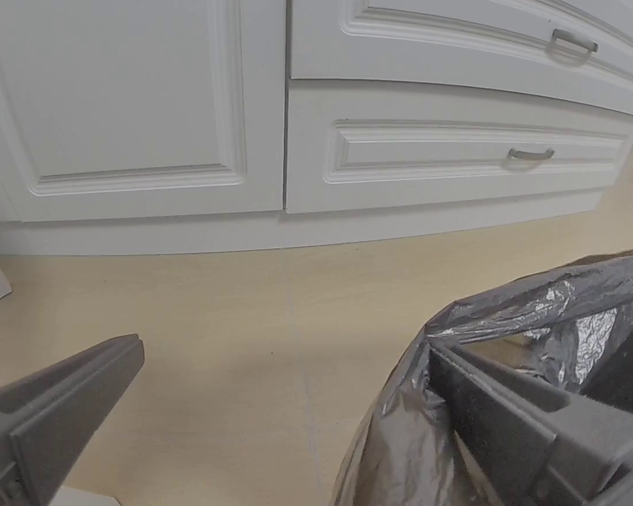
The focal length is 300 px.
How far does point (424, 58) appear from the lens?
276 millimetres

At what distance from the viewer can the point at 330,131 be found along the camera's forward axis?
0.33 metres

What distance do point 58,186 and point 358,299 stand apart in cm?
43.3

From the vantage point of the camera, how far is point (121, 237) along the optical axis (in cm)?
38.6

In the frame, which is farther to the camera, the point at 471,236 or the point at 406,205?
the point at 471,236

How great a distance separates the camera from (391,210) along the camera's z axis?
455 millimetres

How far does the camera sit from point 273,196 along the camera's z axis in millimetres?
381

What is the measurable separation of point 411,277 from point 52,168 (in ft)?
1.71

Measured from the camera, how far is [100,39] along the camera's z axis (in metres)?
0.20

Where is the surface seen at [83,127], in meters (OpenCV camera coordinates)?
(-0.262, -0.132, 0.254)

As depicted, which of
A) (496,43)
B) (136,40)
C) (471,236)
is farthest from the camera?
(471,236)

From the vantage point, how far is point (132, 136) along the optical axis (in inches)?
10.96

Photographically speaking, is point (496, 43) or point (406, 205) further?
point (406, 205)

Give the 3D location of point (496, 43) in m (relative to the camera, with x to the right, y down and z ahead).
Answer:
(0.224, -0.233, 0.275)

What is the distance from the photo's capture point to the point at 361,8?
22.9cm

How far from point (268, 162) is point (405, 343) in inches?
11.08

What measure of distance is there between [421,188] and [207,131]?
0.30m

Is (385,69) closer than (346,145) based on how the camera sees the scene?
Yes

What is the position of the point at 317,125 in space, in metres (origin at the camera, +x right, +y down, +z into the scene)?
(0.003, -0.142, 0.319)

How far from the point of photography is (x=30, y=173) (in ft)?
0.89

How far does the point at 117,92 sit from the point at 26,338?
350 mm

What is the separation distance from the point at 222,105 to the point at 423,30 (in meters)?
0.23

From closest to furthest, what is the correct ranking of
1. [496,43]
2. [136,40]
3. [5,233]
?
[136,40] < [496,43] < [5,233]
